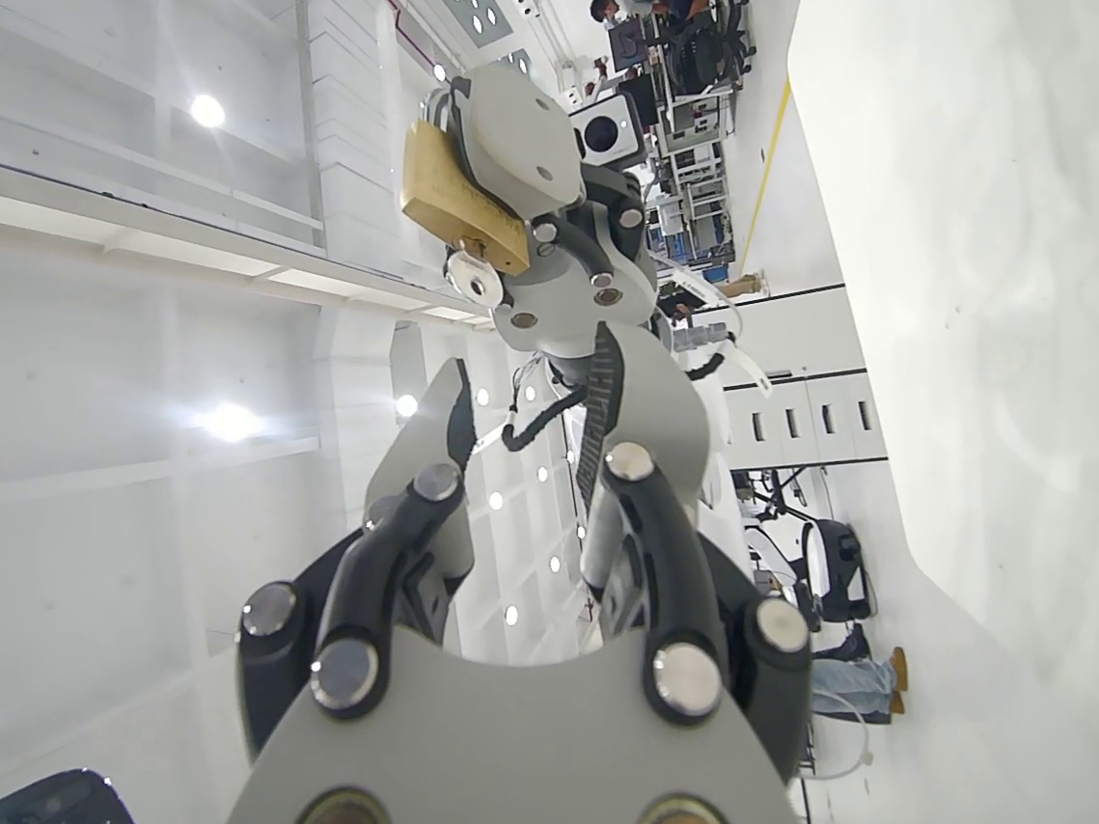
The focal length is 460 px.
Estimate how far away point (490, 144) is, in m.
0.186
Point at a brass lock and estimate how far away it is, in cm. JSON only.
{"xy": [458, 193], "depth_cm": 18.7}
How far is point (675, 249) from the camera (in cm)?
663.3
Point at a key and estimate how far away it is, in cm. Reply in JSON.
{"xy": [478, 286], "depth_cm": 20.7}
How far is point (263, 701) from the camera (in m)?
0.076
